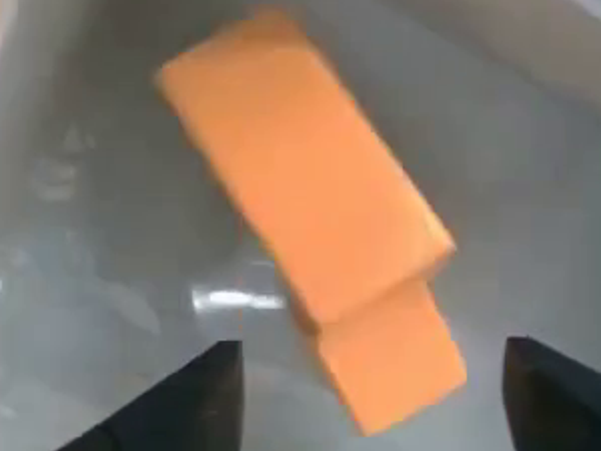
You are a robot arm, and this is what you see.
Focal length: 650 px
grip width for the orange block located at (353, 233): 3 centimetres
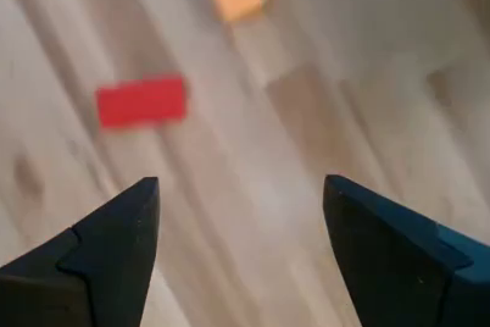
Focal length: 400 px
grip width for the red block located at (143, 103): 3 centimetres
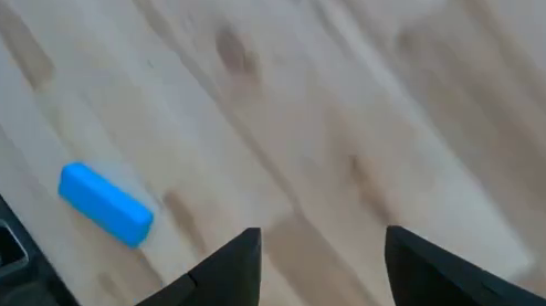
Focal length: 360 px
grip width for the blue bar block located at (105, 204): 3 centimetres
